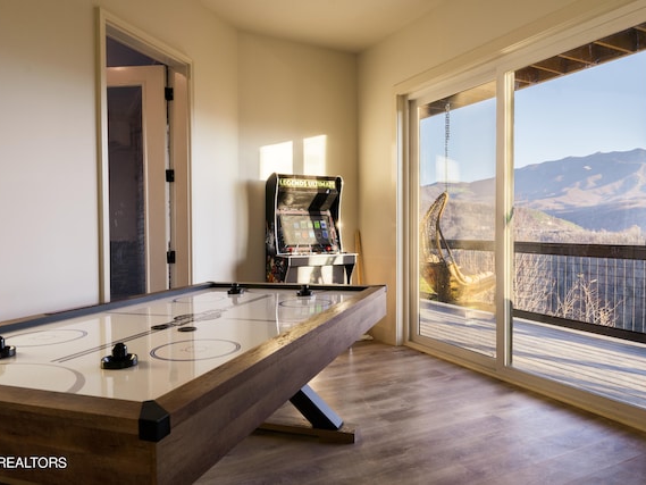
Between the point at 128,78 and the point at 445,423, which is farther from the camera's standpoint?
the point at 128,78

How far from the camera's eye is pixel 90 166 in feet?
9.26

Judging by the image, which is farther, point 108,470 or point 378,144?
point 378,144

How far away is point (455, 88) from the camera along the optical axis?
12.9ft

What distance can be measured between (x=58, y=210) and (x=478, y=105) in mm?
3114

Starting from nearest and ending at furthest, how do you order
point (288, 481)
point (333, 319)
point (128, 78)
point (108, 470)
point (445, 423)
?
point (108, 470) → point (333, 319) → point (288, 481) → point (445, 423) → point (128, 78)

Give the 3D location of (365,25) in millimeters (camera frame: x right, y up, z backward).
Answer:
(389, 2005, -4308)

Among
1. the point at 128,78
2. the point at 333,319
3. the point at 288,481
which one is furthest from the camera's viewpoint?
the point at 128,78

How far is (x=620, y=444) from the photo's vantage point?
7.79ft

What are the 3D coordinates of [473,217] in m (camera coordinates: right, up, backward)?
(1.24, 0.20, -3.81)

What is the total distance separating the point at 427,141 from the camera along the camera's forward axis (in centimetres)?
435

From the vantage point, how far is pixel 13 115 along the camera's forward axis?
2.35m

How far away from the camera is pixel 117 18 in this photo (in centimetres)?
298

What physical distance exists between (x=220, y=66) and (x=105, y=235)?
6.68 ft

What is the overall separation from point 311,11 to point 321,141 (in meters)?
1.25

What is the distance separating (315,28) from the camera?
439 cm

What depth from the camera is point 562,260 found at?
308cm

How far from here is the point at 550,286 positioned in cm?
318

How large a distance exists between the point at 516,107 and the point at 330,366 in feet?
8.02

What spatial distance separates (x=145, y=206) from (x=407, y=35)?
2.79m

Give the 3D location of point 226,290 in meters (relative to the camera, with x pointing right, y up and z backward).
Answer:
(-0.56, -0.28, -2.70)

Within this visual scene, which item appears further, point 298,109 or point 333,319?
point 298,109

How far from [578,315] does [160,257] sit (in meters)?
3.17
